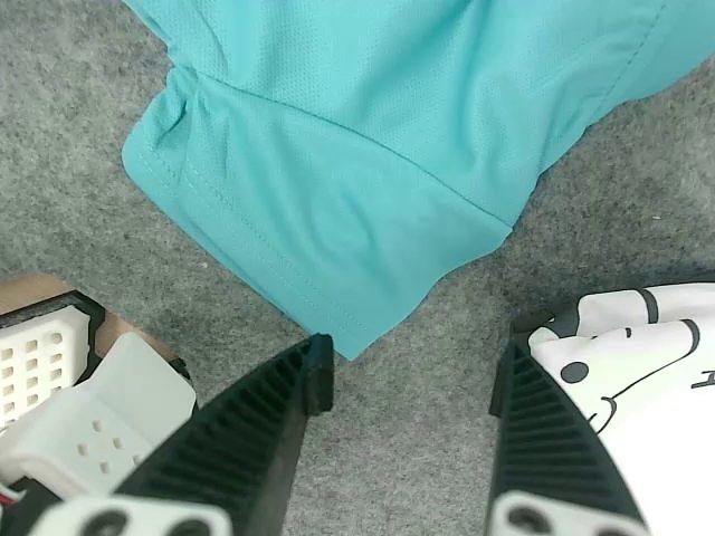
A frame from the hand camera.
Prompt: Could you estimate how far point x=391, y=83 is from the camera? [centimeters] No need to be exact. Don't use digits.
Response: Twenty centimetres

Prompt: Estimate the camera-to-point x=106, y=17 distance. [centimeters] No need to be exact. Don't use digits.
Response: Eighteen centimetres

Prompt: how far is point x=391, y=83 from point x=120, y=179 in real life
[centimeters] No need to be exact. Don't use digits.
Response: Twelve centimetres

